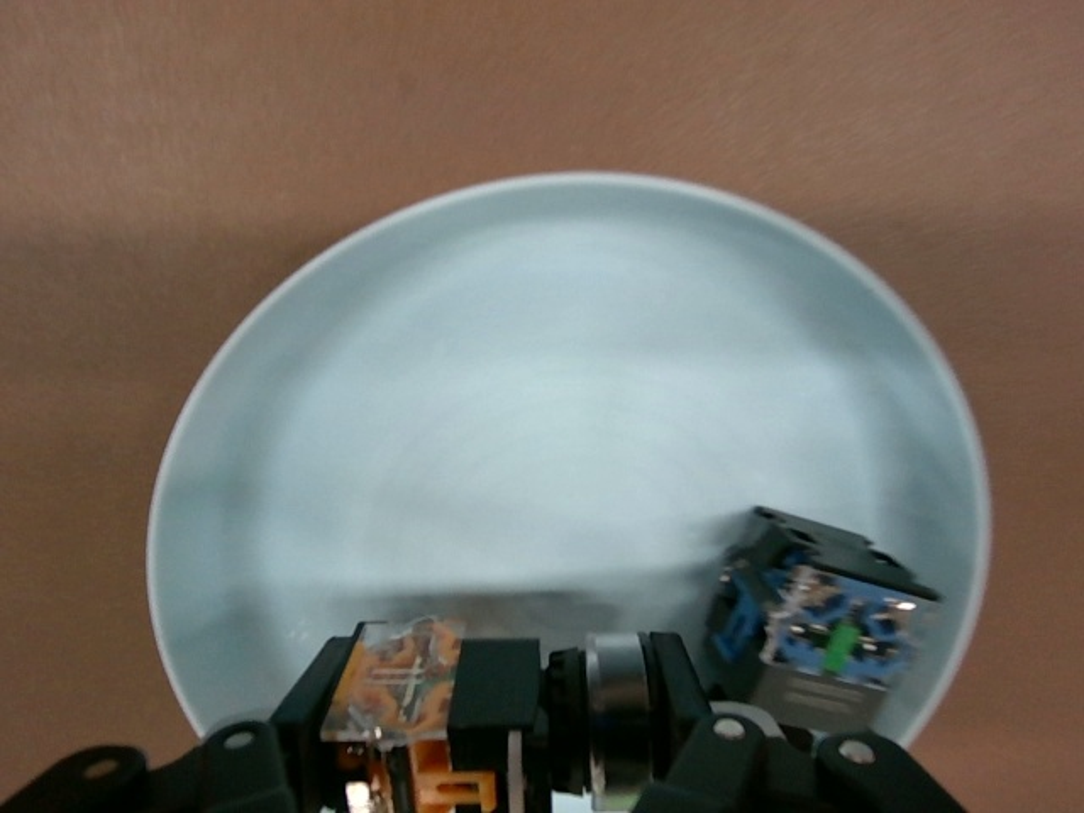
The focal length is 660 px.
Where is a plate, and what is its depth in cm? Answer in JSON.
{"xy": [514, 414], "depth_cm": 15.1}
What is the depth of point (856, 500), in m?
0.161
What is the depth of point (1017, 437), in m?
0.161
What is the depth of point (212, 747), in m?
0.109
